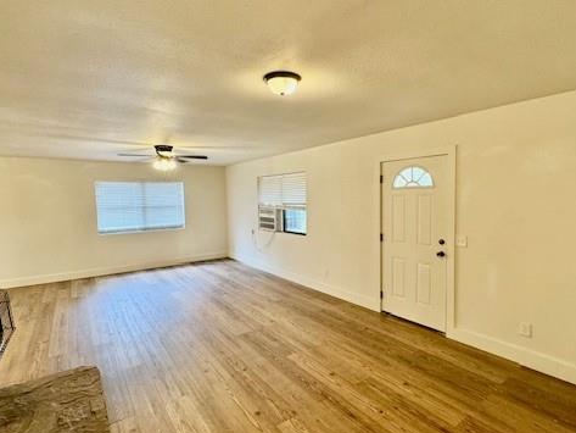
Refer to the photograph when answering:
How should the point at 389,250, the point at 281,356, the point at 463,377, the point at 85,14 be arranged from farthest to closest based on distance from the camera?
1. the point at 389,250
2. the point at 281,356
3. the point at 463,377
4. the point at 85,14

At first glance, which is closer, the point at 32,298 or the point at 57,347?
the point at 57,347

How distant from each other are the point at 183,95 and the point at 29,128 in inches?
90.2

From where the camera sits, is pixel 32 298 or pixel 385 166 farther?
pixel 32 298

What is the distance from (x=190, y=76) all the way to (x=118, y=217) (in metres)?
5.68

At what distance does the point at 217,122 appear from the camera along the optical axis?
3.45 m

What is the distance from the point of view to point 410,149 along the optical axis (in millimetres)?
3740

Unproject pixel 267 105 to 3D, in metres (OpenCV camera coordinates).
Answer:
(-0.18, -1.00, 2.85)

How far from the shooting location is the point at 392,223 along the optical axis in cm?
401

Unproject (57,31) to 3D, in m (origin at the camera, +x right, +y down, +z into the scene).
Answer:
(-1.12, -0.90, 1.59)

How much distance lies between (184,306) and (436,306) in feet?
11.2

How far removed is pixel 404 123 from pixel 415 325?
2.42m

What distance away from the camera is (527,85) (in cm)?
235

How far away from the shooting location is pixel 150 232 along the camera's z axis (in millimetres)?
7250

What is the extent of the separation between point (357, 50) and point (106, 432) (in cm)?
293

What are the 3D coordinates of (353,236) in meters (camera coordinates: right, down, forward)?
(0.97, 0.28, 4.57)

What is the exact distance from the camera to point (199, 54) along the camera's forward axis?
1832 mm

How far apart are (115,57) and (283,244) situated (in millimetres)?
4576

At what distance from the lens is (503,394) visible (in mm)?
2424

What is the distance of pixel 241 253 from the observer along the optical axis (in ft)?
24.9

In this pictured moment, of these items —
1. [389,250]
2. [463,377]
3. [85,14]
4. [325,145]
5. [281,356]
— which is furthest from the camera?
[325,145]

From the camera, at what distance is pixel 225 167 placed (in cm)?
803

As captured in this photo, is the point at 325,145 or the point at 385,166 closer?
the point at 385,166
